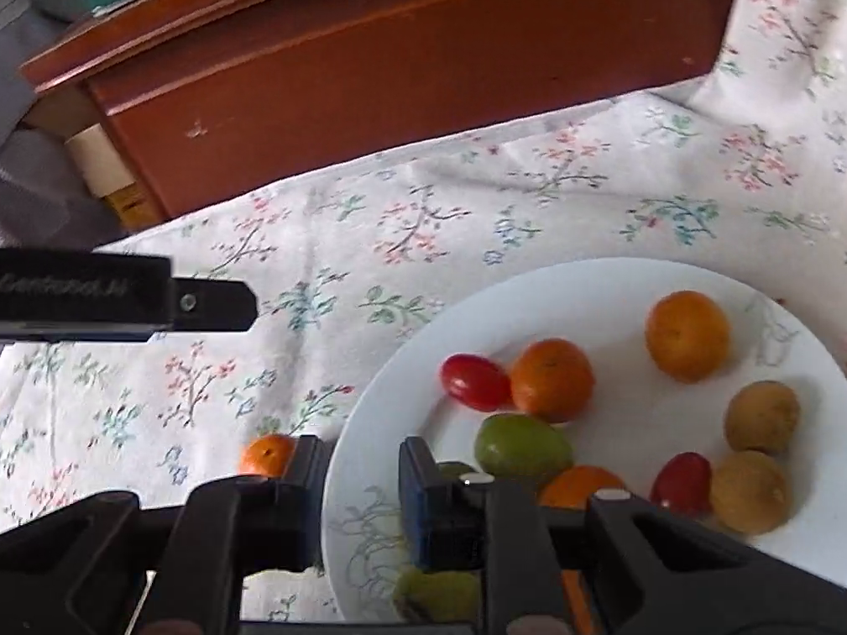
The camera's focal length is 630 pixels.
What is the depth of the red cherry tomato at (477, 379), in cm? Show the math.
Actual span ≈ 2.0 cm
Endpoints: (465, 405), (488, 359)
Apparent span = √((488 - 465)² + (405 - 359)²) = 51 px
Depth = focal length × actual span / apparent span = 630 × 2.0 / 51 = 24.7 cm
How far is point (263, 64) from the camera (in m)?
0.361
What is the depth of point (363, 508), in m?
0.229
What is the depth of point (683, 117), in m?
0.313
